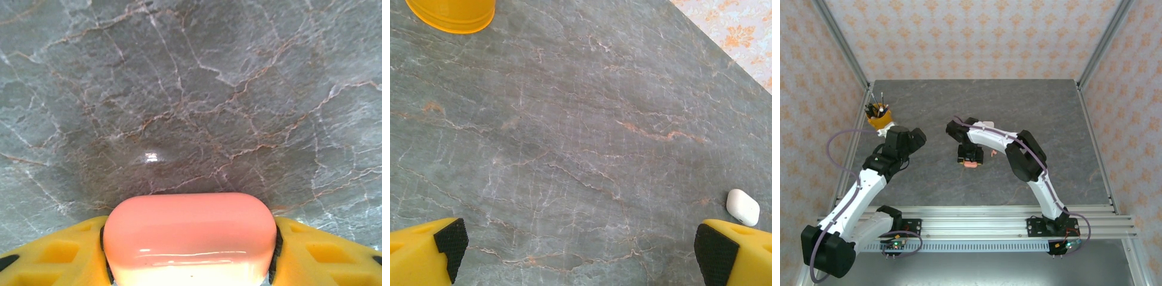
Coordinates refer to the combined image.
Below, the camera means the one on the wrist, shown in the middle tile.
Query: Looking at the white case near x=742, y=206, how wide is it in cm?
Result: 6.0 centimeters
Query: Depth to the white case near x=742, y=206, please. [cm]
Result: 35.9 centimeters
